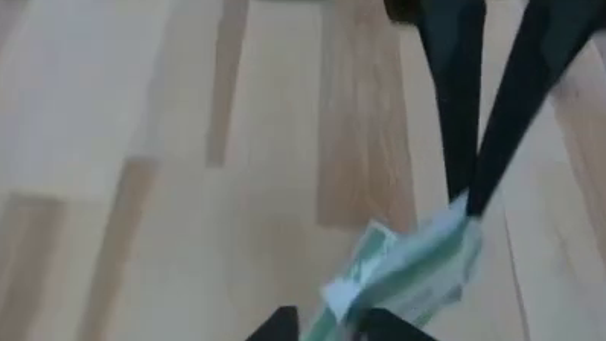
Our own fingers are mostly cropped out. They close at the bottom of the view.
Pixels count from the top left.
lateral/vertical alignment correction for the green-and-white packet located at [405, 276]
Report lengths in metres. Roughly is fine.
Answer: right by 0.02 / up by 0.01
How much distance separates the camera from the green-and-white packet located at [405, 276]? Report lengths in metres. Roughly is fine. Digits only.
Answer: 0.12
